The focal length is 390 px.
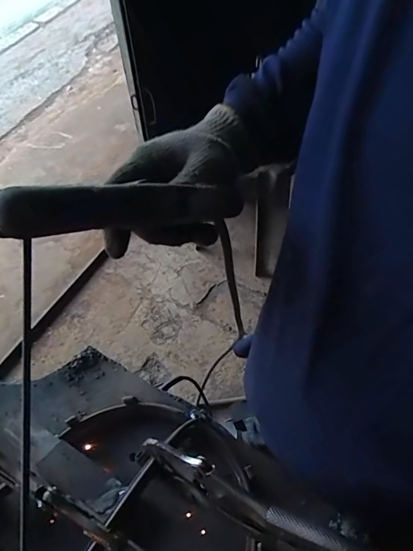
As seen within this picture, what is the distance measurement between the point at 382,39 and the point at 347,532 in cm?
36.6

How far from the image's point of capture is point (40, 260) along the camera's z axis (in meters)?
1.604

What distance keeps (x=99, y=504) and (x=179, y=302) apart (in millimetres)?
1161

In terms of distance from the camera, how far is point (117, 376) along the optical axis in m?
0.423

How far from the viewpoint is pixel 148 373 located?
1.278m

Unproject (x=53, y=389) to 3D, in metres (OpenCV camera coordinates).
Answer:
(-0.167, 0.127, 0.420)

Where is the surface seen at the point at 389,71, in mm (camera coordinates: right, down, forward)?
(88, -97, 194)

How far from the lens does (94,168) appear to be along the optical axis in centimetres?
200.7

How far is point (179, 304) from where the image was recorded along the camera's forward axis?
1.431 m

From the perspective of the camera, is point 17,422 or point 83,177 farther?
point 83,177

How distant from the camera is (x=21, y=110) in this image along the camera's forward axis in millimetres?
2502

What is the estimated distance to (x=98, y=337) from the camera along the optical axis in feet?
4.539

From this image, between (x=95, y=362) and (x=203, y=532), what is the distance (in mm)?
204

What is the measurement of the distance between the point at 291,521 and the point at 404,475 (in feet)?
0.253

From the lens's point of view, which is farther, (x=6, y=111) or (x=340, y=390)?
(x=6, y=111)

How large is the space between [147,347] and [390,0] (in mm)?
1262

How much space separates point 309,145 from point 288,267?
88 millimetres

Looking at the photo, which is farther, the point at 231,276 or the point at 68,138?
the point at 68,138

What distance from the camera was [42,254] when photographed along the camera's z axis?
160.8 centimetres

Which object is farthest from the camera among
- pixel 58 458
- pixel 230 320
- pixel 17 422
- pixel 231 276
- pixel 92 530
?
pixel 230 320

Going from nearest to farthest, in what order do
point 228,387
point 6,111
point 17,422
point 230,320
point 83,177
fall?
point 17,422
point 228,387
point 230,320
point 83,177
point 6,111

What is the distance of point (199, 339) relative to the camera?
1.339m

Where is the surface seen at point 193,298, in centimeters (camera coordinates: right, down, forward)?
(-4.7, 9.2, 143.5)
